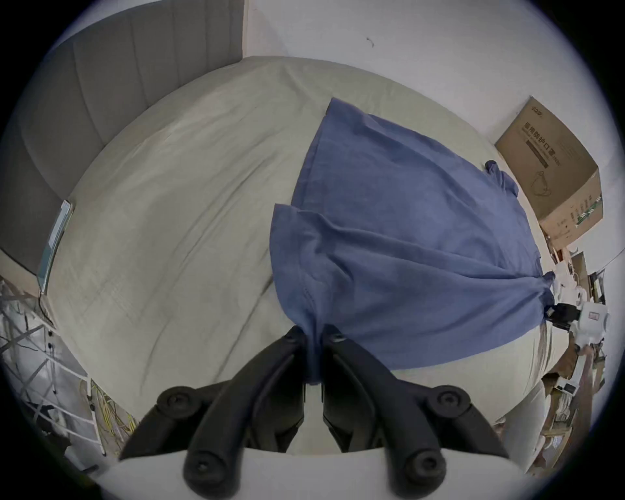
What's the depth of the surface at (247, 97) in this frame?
Around 10.3 in
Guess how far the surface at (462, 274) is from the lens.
Around 6.4 in
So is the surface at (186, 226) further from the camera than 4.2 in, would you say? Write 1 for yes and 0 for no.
1
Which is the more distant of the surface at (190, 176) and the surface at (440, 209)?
The surface at (440, 209)
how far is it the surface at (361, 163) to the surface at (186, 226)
Around 8.1 in
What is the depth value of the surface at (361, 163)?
Around 8.3 in
